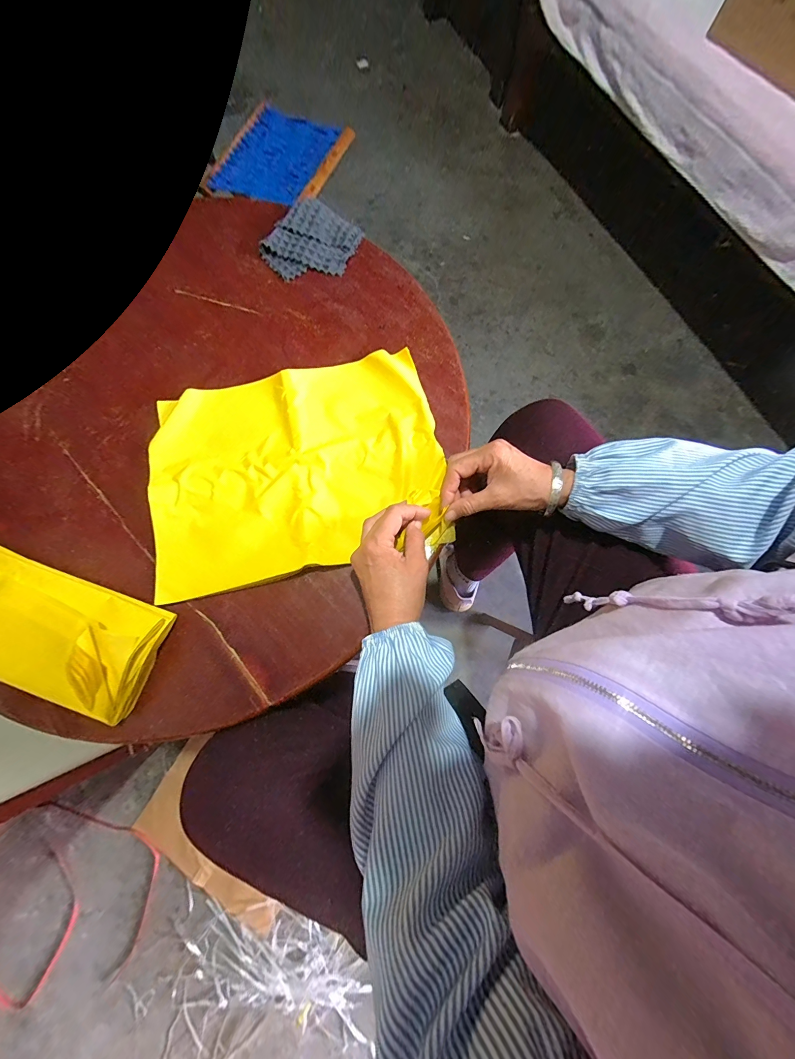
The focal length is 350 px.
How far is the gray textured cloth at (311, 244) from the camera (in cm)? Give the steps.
Edge pixels: (334, 211), (285, 280)
Physical size ≈ 12.3 cm
Size in the image = sqrt((334 - 285)^2 + (280 - 211)^2) = 85 px
Depth = focal length * physical size / size in the image = 350 * 12.3 / 85 = 50.6 cm
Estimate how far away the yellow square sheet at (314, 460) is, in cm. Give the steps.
Edge pixels: (150, 515), (442, 449)
Physical size ≈ 36.1 cm
Size in the image = sqrt((442 - 150)^2 + (515 - 449)^2) = 299 px
Depth = focal length * physical size / size in the image = 350 * 36.1 / 299 = 42.3 cm
